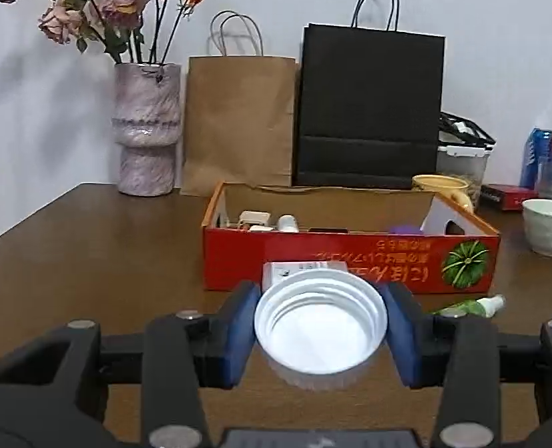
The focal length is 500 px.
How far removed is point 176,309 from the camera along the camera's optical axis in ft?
1.594

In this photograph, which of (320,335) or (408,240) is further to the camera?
(408,240)

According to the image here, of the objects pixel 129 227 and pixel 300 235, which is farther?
pixel 129 227

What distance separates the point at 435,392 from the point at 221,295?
248 mm

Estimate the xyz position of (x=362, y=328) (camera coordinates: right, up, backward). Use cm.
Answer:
(2.4, -3.0, -14.0)

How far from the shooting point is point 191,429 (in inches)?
2.64

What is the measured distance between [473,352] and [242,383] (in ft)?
1.015

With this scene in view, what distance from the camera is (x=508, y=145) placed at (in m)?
0.975

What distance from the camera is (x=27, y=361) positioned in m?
0.087

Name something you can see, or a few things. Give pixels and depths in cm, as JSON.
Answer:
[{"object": "black paper bag", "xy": [371, 107], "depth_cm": 84.6}, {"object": "brown table", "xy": [59, 260], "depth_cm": 57.8}, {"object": "red cardboard box", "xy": [353, 257], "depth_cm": 51.9}, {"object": "white threaded lid", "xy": [321, 330], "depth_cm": 14.2}, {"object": "brown paper bag", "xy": [237, 123], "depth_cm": 89.9}]

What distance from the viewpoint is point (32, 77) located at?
0.940 m

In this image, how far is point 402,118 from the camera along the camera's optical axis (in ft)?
2.784

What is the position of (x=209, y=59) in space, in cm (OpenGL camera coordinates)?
(-13.0, 30.6, -89.6)

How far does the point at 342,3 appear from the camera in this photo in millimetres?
894

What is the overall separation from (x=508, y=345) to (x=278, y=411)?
272mm

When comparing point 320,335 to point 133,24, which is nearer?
point 320,335

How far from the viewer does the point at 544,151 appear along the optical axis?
0.920 m

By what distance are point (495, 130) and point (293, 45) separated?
46.1cm
